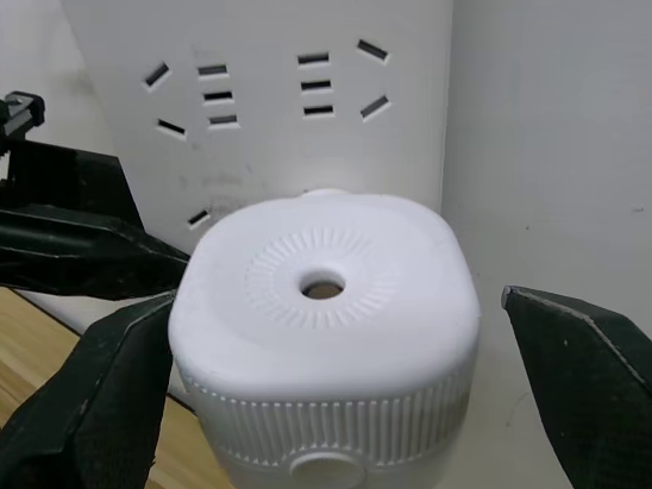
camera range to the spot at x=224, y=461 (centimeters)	8.5
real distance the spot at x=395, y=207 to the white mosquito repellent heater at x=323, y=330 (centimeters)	3.6
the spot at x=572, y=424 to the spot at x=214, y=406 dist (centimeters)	6.0
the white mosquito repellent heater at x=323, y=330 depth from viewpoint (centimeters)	7.7
